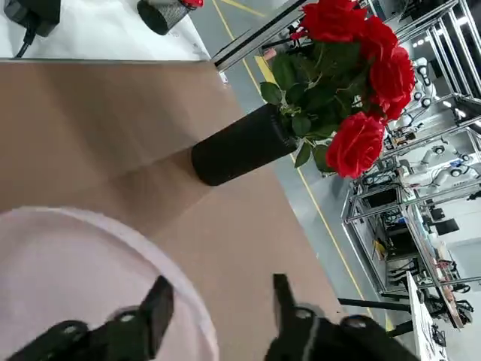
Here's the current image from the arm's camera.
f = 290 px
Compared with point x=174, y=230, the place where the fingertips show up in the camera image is lower.
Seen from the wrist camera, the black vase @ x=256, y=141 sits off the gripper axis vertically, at 8 cm up.
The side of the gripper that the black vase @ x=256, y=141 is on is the right.
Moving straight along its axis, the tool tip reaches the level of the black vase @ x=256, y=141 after 35 cm.
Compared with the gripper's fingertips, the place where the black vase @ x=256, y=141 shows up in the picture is higher.
